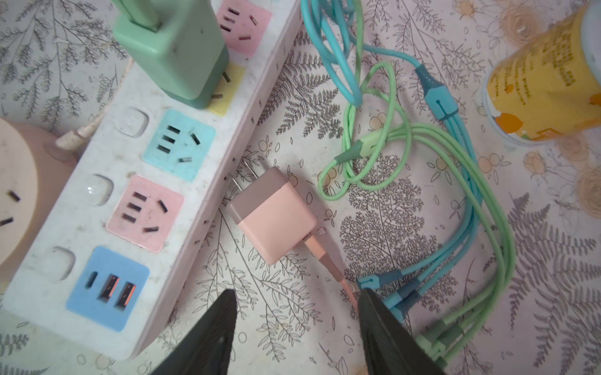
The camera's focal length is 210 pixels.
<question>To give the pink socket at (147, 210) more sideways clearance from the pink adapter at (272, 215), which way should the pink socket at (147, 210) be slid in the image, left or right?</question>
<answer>left</answer>
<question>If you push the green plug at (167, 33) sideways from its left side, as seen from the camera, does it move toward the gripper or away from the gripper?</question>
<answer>toward the gripper</answer>
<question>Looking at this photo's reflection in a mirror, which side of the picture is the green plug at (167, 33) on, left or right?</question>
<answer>right</answer>
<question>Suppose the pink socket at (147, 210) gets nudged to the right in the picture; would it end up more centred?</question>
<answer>yes</answer>
